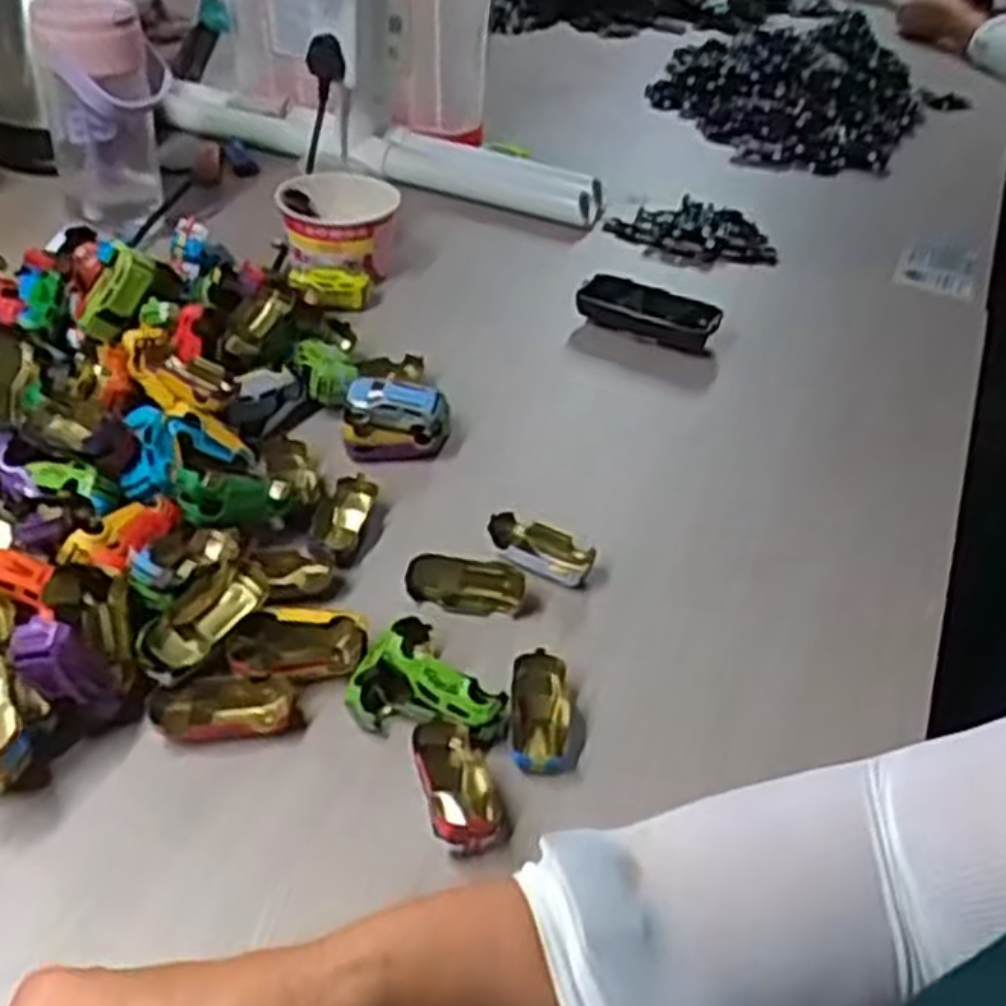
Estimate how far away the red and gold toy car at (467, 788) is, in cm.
47.5
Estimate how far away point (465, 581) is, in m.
0.568
